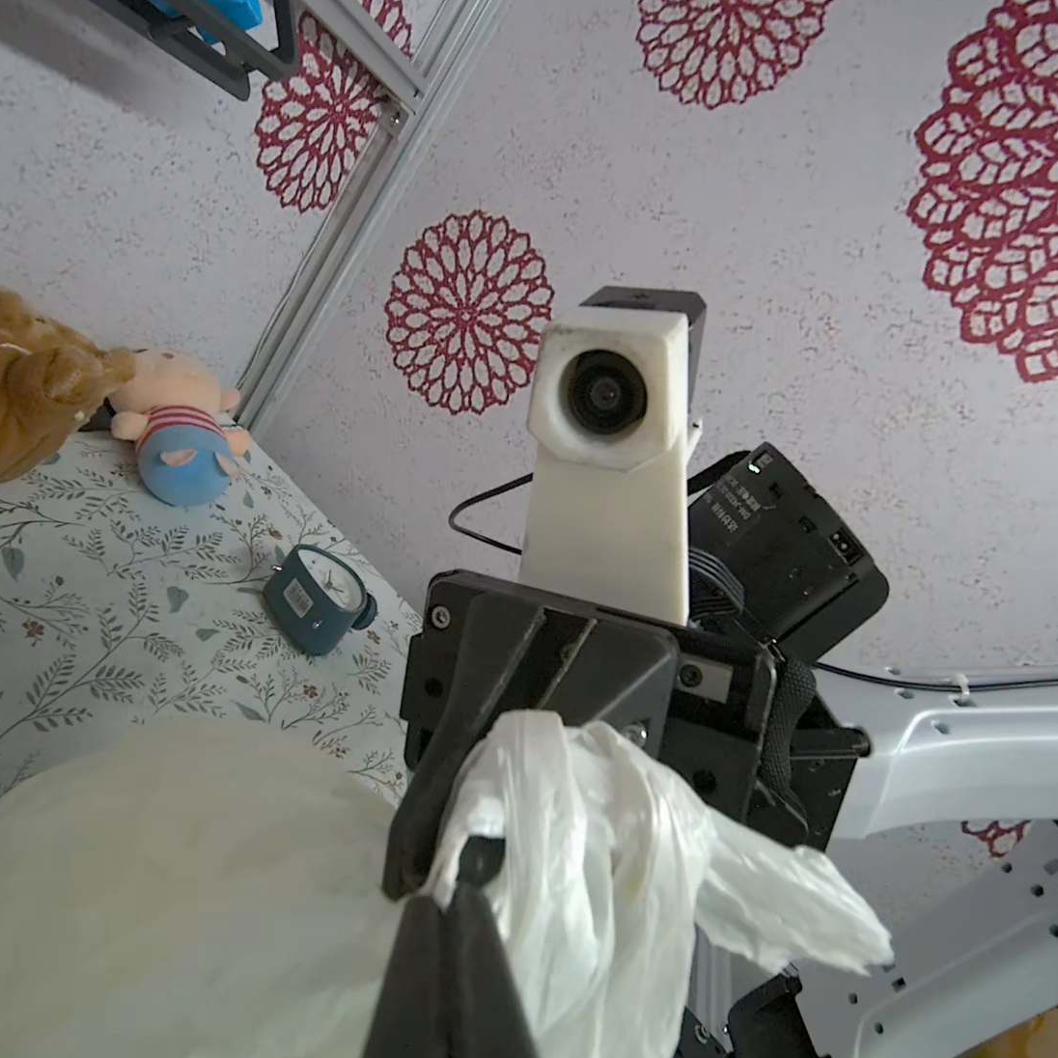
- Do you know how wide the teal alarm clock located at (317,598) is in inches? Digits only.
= 3.3
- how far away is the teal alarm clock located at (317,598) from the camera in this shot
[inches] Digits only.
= 22.8
